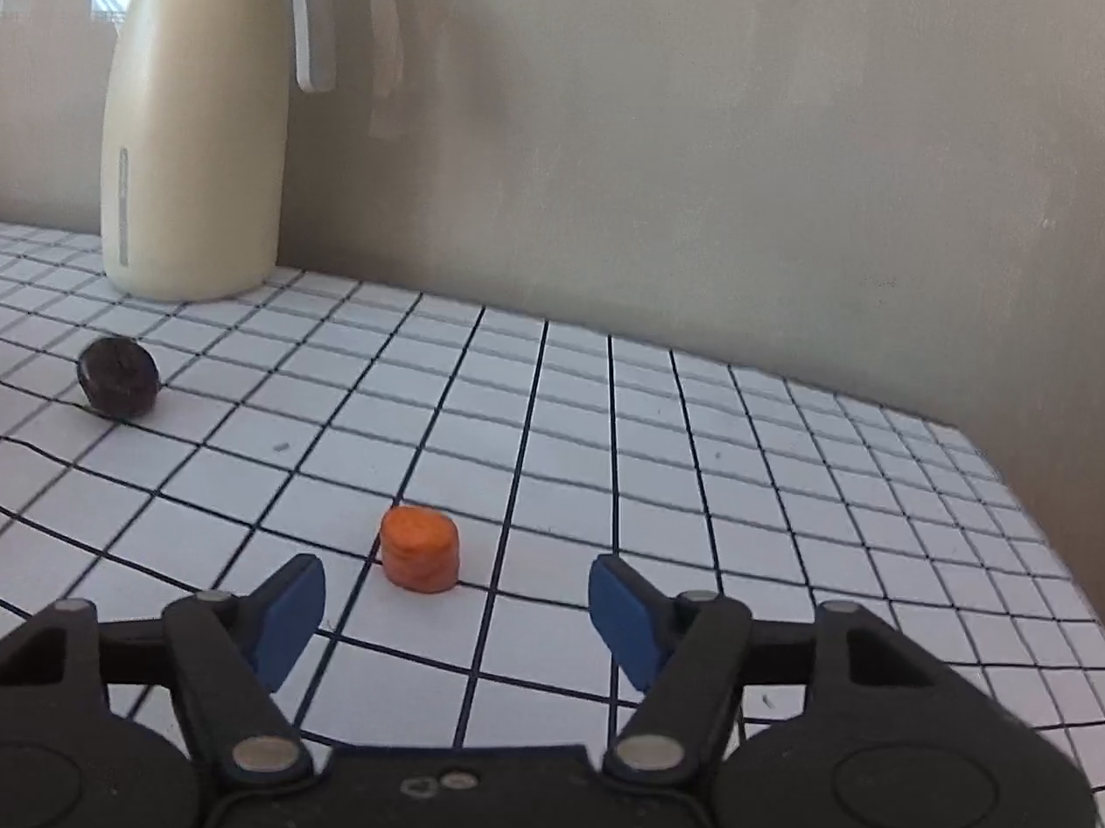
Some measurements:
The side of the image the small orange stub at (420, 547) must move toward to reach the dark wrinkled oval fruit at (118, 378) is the left.
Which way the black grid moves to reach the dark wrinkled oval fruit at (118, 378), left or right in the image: left.
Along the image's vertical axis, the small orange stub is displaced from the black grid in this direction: down.
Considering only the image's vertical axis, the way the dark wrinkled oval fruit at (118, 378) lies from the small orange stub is up.
